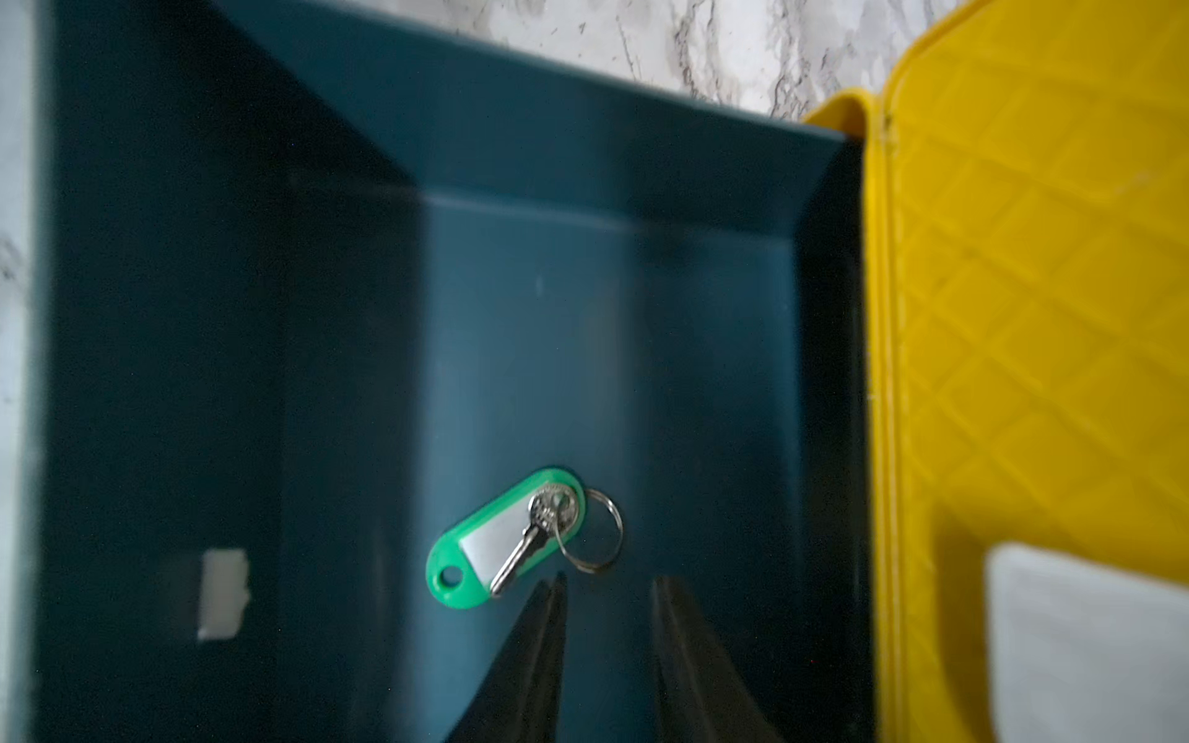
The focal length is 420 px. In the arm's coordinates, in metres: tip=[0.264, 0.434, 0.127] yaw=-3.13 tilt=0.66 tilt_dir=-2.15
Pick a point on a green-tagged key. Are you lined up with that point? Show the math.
Green-tagged key: pixel (501, 540)
Going straight down, the gripper lands at: (557, 557)
Error right in the image ≈ -0.017 m
Error up in the image ≈ 0.007 m
Image right, in the arm's axes = (cos(yaw), sin(yaw)) = (cos(-3.13), sin(-3.13)) = (-1.000, -0.012)
Image up, in the arm's axes = (-sin(yaw), cos(yaw)) = (0.012, -1.000)
Move = error right * image right + error up * image up = -0.017 * (-1.000, -0.012) + 0.007 * (0.012, -1.000) = (0.017, -0.007) m
Target = tip + move = (0.264, 0.434) + (0.017, -0.007) = (0.281, 0.427) m
Length of the move = sqrt(0.017^2 + (-0.007)^2) = 0.018 m
Lined up (within 0.02 m)? 0.018 < 0.02, so yes
